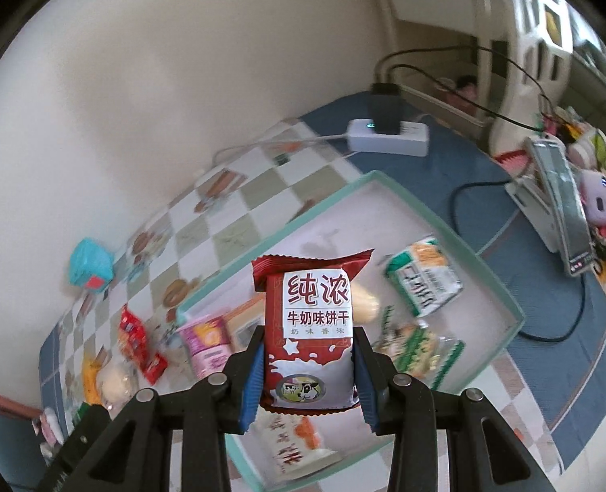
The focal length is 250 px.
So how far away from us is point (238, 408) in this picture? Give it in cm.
That's 6.3 cm.
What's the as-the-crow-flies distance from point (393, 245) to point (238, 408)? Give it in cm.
The distance is about 22.9 cm.
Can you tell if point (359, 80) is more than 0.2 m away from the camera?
yes
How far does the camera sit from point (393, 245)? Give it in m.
The camera is 0.253 m from point (393, 245).
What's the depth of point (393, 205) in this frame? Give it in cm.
About 27.6 cm.
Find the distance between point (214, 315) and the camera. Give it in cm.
Around 26.1 cm.
